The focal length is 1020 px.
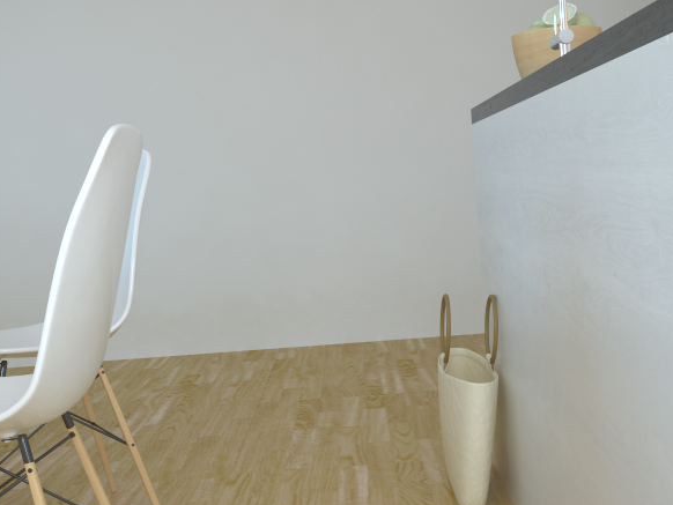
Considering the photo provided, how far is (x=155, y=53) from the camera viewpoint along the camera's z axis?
4890mm

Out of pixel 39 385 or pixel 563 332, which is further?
pixel 563 332

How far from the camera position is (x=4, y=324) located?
16.4ft

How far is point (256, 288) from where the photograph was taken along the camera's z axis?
496 centimetres

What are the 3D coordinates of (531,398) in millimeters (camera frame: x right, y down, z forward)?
(391, 292, 2045)

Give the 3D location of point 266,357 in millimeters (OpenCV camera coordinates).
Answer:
(-322, 486, 4734)

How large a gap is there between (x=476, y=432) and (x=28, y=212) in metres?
3.29

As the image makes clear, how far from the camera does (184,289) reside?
16.3 ft

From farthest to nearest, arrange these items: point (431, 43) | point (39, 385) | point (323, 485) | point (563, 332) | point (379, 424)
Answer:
point (431, 43) → point (379, 424) → point (323, 485) → point (563, 332) → point (39, 385)

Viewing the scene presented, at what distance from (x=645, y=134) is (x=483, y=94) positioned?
3.82 metres

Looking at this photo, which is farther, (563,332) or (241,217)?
(241,217)

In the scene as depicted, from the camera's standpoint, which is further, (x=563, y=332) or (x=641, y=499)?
(x=563, y=332)

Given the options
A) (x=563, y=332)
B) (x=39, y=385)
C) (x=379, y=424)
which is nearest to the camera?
(x=39, y=385)

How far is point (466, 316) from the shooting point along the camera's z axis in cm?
496

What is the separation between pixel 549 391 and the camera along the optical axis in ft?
6.02

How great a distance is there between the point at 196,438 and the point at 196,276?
1.76 m

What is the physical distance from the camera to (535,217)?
1.85 m

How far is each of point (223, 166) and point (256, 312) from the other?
0.72m

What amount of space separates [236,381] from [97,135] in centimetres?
150

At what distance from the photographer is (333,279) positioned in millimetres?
4955

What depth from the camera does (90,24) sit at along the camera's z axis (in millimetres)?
4885

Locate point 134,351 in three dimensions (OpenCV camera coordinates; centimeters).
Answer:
(-98, 48, 499)

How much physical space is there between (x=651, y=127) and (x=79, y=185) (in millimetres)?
4146
